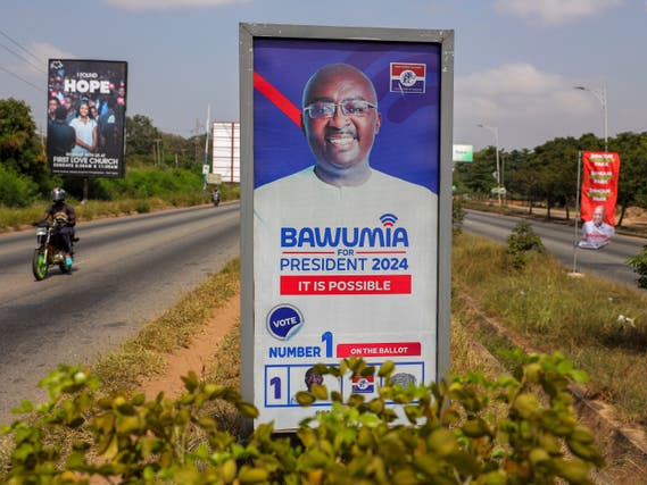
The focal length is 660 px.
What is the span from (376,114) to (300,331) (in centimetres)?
133

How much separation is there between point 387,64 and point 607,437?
3.31 metres

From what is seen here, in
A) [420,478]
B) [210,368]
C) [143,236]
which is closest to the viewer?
[420,478]

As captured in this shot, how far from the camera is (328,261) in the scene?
3.85 metres

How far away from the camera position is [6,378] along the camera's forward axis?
6.35m

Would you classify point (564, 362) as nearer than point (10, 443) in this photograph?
Yes

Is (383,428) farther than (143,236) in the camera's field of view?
No

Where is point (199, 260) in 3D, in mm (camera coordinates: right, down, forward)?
(-3191, 468, 17092)

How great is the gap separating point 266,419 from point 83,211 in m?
31.3

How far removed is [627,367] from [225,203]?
66.0 meters

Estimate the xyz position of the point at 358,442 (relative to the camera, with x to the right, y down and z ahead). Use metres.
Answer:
(0.08, 0.45, 1.48)

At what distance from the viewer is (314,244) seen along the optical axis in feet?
12.6

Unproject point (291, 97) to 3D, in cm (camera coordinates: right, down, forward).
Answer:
(-18, -83, 376)

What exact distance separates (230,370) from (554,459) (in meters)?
5.03

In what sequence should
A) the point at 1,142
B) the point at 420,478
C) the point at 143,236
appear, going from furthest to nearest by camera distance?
the point at 1,142 > the point at 143,236 > the point at 420,478

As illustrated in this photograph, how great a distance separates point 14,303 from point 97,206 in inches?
1082

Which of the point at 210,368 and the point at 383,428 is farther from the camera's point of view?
the point at 210,368

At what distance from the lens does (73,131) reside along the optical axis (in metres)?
39.0

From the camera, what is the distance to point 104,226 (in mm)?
28415

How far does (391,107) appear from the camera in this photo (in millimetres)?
3836

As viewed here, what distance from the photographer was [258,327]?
12.5 feet

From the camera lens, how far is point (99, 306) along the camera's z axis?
1034cm

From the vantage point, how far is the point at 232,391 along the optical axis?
1.81 metres
